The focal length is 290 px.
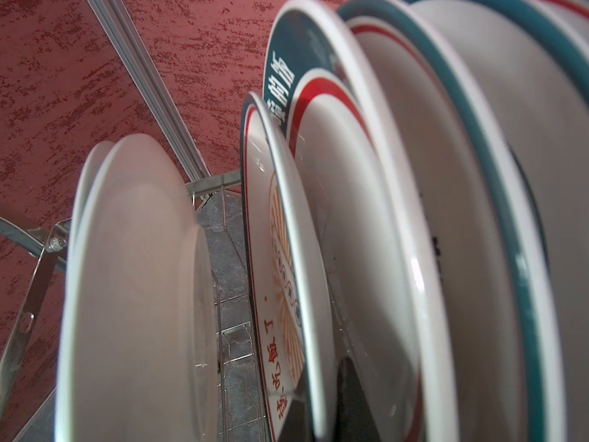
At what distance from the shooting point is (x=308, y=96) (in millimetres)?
109

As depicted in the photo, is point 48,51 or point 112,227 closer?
point 112,227

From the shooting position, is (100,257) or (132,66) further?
(132,66)

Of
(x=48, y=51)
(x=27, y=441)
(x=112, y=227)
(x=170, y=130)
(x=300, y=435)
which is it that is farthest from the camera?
(x=170, y=130)

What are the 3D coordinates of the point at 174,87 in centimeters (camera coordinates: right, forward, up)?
(-22.5, 57.3, 23.9)

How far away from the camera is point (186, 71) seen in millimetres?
526

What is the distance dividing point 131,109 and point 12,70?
0.542 ft

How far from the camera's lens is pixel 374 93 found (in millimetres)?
60

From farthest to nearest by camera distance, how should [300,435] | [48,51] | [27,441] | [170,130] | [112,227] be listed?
1. [170,130]
2. [27,441]
3. [48,51]
4. [112,227]
5. [300,435]

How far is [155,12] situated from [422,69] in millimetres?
541

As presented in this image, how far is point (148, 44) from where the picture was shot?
0.523 meters

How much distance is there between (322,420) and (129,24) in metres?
0.621

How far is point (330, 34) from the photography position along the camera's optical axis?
6.8 cm

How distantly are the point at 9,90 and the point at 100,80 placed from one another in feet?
0.399

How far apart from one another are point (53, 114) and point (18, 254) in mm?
203

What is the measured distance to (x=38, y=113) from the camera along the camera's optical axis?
45.2 cm

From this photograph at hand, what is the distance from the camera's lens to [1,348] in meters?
0.486

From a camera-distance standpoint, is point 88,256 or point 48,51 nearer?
point 88,256

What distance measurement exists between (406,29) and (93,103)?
58.7 centimetres

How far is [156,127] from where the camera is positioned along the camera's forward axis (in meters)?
0.621

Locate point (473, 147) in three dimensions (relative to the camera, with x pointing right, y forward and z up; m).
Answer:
(0.036, 0.054, 0.014)

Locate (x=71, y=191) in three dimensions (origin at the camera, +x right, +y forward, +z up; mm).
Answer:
(-363, 516, 47)

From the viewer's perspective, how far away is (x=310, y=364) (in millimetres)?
66
